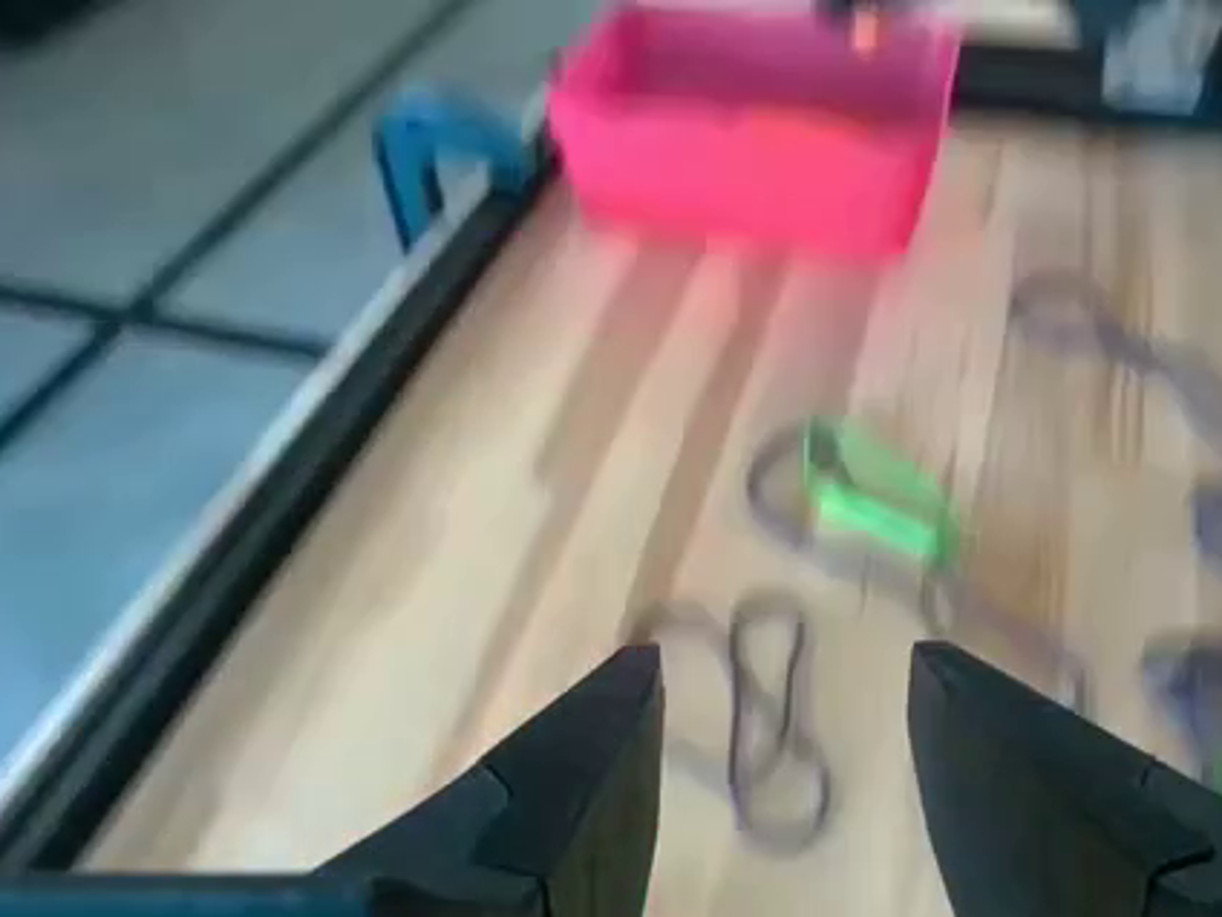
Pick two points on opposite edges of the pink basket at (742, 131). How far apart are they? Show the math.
True size: about 17.8 cm
Edges: (550, 102), (937, 145)
Size in pixels = sqrt((937 - 550)^2 + (145 - 102)^2) = 389 px
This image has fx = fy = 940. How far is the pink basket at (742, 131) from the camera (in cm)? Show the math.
Depth = focal length * true size / size in pixels = 940 * 17.8 / 389 = 43.0 cm
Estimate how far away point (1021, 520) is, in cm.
34.4
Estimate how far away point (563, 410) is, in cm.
38.9
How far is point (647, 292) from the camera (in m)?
0.438
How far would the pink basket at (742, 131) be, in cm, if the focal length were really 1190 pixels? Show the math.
Depth = focal length * true size / size in pixels = 1190 * 17.8 / 389 = 54.5 cm
